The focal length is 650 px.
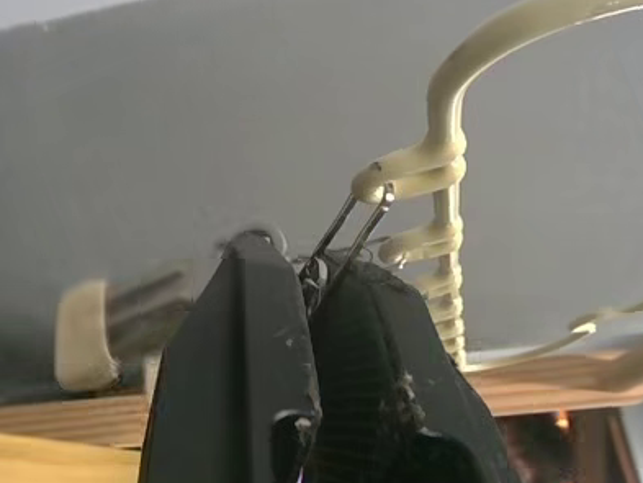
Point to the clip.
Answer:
[349, 233]

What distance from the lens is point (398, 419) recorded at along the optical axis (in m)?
0.066

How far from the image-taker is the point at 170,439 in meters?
0.063

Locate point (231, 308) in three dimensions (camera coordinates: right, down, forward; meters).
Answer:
(-0.010, 0.008, 0.073)

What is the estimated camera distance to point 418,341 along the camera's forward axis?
7.5cm

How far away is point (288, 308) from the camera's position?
0.243ft

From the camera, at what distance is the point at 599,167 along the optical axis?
72.8 cm

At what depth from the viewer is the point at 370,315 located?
0.077 meters

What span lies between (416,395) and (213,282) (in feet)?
0.095

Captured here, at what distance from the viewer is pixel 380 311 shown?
7.7cm

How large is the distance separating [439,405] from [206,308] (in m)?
0.029

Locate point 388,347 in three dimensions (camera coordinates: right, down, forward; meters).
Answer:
(0.007, 0.012, 0.072)

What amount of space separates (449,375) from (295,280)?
2.1 cm

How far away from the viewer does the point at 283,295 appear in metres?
0.076
